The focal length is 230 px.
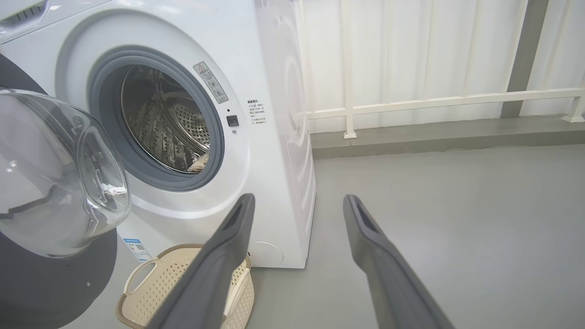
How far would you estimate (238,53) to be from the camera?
390 mm

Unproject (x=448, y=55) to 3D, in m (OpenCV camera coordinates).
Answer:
(0.810, -0.657, 1.127)

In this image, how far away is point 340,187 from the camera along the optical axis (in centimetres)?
106.1

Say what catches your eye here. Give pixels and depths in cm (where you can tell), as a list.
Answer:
- white railing [434, 100]: 121.6 cm
- basket [174, 274]

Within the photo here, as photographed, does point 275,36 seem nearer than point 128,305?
Yes

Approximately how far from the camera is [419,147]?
120.8 cm

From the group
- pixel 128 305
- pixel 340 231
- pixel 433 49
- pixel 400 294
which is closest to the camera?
pixel 400 294

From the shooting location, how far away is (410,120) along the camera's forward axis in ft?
4.601

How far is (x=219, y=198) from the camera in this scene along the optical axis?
1.944 ft

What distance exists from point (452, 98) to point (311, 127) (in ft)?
2.617

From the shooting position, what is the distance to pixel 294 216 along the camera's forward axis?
0.561 m

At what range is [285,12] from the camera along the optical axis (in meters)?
0.545

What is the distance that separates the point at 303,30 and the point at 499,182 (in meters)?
1.174

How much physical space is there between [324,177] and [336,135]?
1.365 feet

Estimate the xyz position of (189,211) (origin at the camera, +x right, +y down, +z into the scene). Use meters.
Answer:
(-0.287, 0.083, 0.633)

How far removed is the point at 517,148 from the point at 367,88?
0.828 meters

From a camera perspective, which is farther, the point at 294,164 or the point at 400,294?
the point at 294,164

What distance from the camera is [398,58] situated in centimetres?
118.9
